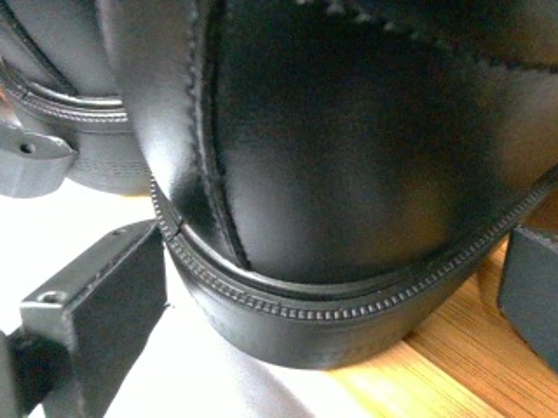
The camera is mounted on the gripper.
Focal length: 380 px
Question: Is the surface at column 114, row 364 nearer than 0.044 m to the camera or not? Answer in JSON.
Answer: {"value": false}

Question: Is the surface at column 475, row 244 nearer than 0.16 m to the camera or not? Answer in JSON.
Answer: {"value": true}

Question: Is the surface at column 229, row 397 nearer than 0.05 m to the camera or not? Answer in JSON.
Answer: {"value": false}

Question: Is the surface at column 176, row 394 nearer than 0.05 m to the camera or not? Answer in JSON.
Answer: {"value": false}

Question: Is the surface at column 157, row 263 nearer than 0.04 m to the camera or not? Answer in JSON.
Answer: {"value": false}

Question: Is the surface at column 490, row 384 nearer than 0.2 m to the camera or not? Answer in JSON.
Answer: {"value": true}

